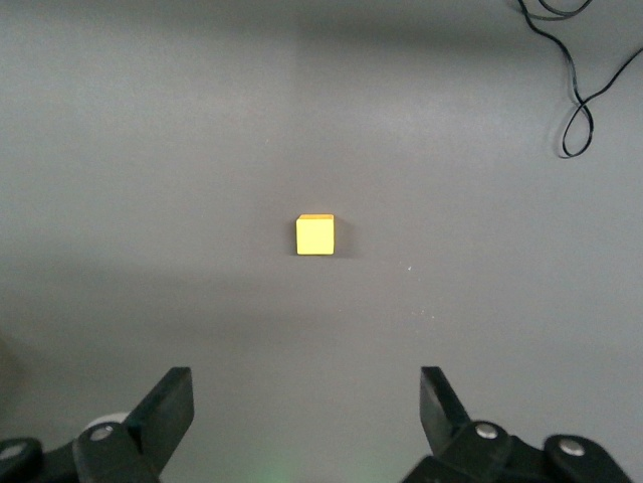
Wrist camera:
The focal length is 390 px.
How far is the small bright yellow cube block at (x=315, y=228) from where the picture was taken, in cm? About 54.2cm.
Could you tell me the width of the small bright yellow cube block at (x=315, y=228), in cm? roughly 5.2cm
